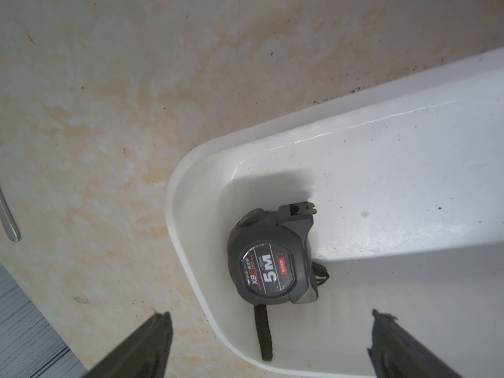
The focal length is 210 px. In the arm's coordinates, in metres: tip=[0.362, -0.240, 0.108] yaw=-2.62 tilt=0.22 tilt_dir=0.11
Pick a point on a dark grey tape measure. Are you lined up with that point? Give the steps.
Dark grey tape measure: pixel (268, 258)
Going straight down, the gripper lands at: (278, 248)
Offset right in the picture ≈ -0.007 m
Offset up in the picture ≈ -0.008 m
Picture right, in the arm's axes = (cos(yaw), sin(yaw)) = (cos(-2.62), sin(-2.62)) = (-0.867, -0.498)
Picture up, in the arm's axes = (-sin(yaw), cos(yaw)) = (0.498, -0.867)
Move = offset right × picture right + offset up × picture up = -0.007 × (-0.867, -0.498) + (-0.008) × (0.498, -0.867) = (0.002, 0.010) m
New position = tip + move = (0.362, -0.240) + (0.002, 0.010) = (0.364, -0.230) m
Distance to move = √(0.002² + 0.010²) = 0.010 m
Lined up (within 0.02 m)? 0.010 < 0.02, so yes
